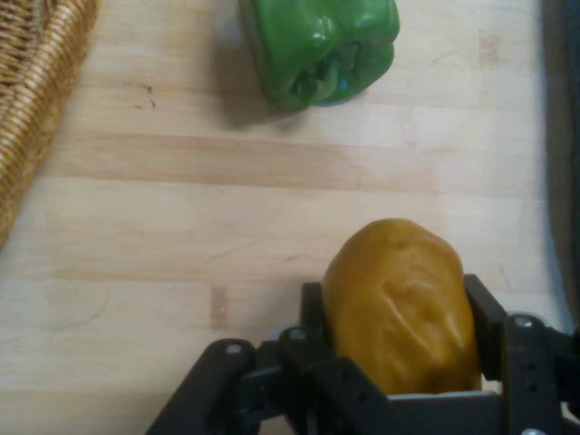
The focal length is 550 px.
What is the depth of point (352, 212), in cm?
26.9
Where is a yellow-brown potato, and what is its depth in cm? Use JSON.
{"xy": [403, 304], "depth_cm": 15.2}
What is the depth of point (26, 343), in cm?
23.9
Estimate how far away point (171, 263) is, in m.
0.254
